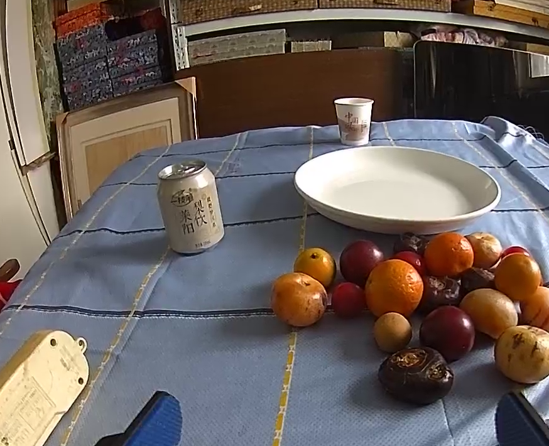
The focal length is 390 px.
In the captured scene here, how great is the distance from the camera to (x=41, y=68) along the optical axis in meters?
1.409

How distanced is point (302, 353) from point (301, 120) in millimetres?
1348

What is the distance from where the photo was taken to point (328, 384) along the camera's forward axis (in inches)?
9.34

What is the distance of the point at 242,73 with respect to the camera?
4.812 feet

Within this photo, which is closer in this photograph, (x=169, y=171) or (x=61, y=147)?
(x=169, y=171)

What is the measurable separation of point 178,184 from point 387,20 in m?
1.414

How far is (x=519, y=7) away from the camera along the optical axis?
119.1 centimetres

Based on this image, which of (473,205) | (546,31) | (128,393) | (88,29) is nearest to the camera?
(128,393)

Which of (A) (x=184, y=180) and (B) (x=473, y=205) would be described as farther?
(B) (x=473, y=205)

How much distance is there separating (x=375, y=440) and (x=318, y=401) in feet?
0.160

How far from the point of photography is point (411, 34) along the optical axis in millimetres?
1460

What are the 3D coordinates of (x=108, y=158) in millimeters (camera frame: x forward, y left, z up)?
(1520, 704, 290)

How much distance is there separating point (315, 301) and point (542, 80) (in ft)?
5.156

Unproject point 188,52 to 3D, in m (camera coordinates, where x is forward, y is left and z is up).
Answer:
(1.481, 0.374, 0.715)

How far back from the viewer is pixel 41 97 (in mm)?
1443

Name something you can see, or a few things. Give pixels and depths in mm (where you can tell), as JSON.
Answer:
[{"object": "paper cup", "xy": [353, 120], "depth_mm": 691}, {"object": "empty white plate", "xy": [397, 188], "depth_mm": 503}, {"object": "cream power strip", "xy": [7, 414]}, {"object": "drink can", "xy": [190, 206], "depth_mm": 393}]

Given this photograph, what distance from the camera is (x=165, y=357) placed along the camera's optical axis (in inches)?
11.14

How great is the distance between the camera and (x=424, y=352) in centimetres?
22.3
